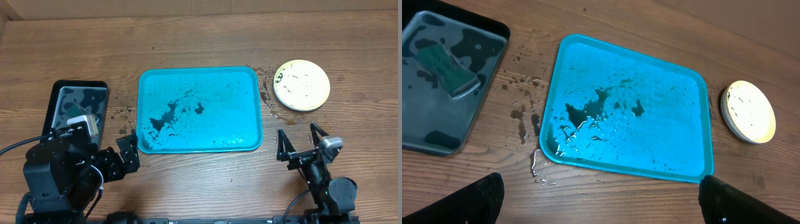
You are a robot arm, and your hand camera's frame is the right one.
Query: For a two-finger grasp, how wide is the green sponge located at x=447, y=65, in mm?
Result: 47 mm
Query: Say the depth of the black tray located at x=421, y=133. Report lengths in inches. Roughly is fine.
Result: 13 in
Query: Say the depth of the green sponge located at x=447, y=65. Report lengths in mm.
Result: 371 mm
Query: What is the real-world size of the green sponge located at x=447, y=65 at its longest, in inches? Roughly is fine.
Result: 5 in
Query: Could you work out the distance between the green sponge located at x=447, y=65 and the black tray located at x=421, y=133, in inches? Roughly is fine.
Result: 5 in
